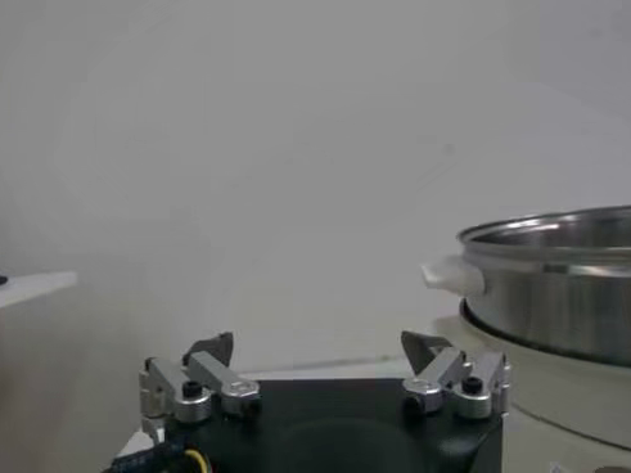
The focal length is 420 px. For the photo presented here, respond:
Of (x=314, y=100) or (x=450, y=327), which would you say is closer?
(x=450, y=327)

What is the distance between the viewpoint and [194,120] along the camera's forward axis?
65.7 centimetres

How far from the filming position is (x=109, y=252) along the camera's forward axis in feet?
2.232

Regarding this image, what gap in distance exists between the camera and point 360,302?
0.683 metres

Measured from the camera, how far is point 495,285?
1.050ft

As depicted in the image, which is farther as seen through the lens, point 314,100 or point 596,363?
point 314,100

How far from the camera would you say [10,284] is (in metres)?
0.512

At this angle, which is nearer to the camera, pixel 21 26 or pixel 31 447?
pixel 21 26

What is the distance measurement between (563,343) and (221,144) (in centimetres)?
53.7

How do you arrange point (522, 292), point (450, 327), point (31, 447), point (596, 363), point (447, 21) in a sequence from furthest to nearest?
point (31, 447), point (447, 21), point (450, 327), point (522, 292), point (596, 363)

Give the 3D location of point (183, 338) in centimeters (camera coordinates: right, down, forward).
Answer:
(-22.2, 17.0, 69.4)

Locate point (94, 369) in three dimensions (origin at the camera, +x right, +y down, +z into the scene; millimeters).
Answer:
(-379, 227, 700)

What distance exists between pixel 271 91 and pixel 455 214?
1.121 feet

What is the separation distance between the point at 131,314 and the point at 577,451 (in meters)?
0.631

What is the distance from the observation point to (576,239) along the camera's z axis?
469mm

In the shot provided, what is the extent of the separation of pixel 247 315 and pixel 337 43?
1.472 ft

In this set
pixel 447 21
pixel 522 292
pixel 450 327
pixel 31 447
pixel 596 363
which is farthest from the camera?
pixel 31 447

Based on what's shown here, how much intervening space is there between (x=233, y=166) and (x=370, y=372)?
1.259ft

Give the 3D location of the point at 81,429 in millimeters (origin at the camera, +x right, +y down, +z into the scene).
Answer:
(-409, 338, 711)

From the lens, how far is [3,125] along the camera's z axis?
0.663 m

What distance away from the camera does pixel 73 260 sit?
2.239 ft

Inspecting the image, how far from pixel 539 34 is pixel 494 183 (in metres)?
0.226

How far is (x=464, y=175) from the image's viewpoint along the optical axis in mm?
659
